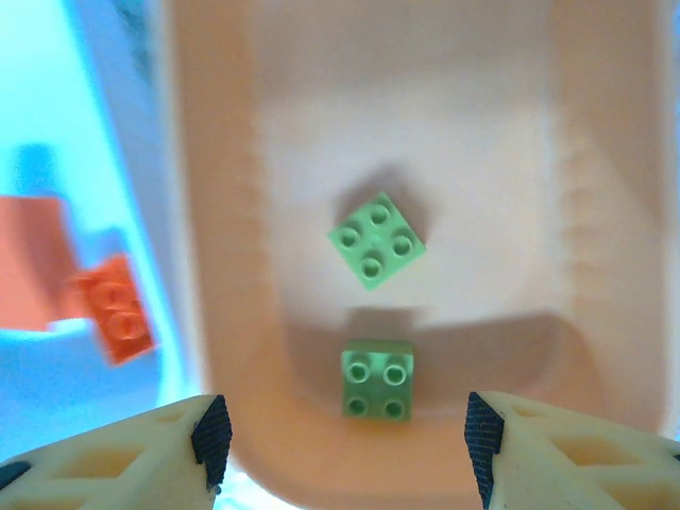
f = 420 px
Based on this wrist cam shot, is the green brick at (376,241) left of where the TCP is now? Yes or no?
no
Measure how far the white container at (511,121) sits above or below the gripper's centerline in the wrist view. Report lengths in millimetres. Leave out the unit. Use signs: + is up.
+47
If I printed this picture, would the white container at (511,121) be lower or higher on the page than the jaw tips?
higher
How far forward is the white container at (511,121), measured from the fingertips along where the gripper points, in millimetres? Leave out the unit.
125
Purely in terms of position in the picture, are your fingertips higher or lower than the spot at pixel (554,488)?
higher
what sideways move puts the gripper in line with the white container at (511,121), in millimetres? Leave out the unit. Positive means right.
+76
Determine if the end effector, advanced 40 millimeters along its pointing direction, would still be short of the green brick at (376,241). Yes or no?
yes
